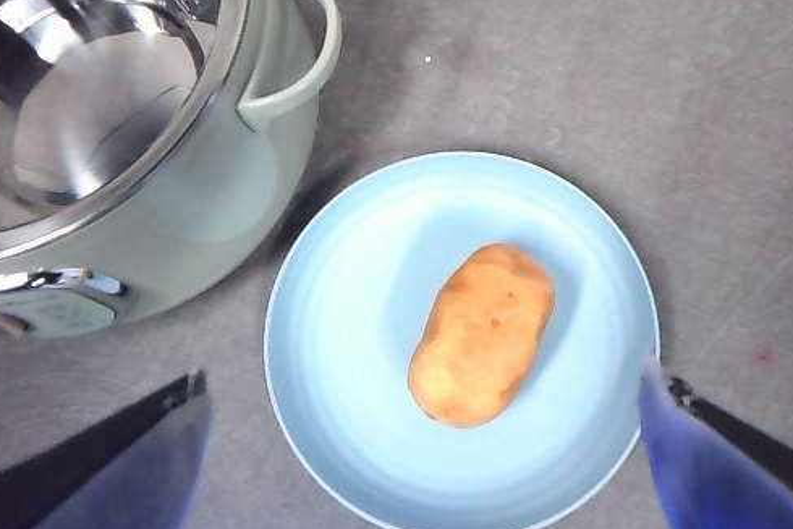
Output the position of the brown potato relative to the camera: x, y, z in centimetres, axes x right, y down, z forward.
(3.0, 2.8, 34.0)

